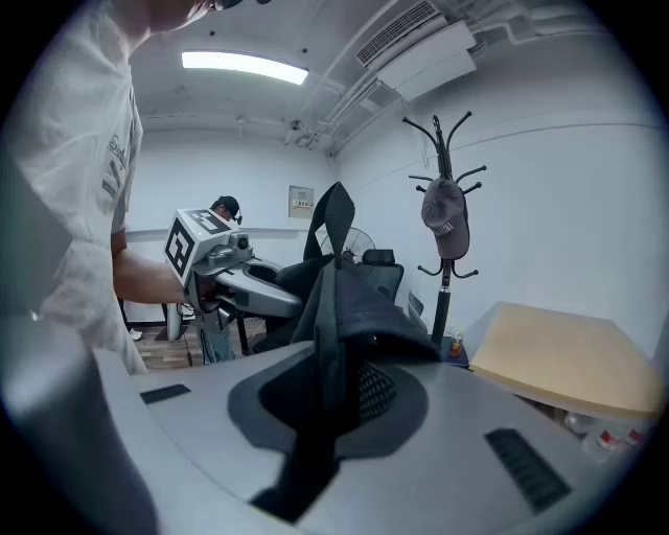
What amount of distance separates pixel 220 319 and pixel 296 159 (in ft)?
9.835

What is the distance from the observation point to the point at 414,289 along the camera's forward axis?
5.395 ft

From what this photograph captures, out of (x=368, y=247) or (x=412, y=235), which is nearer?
(x=412, y=235)

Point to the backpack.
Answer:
(340, 304)

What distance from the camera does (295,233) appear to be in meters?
2.570

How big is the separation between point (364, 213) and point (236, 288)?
7.525 ft

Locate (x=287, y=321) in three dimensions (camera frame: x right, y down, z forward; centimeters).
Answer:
(-5.1, 6.2, 15.9)

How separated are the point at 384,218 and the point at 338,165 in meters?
1.605

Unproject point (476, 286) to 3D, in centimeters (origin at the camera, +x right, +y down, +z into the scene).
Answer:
(121.8, 20.5, 110.1)

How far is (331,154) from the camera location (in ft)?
8.826

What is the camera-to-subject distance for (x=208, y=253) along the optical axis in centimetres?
15.3

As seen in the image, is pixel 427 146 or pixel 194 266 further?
pixel 427 146

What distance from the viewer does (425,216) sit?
1.570ft

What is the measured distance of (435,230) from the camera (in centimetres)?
46.7

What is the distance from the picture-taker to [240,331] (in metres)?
1.497

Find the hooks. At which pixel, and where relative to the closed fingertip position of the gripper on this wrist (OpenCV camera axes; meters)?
(444, 161), offset (0.436, -0.456, 0.380)

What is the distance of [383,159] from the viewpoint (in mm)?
1866

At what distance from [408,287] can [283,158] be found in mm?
2753

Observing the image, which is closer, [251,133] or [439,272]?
[439,272]
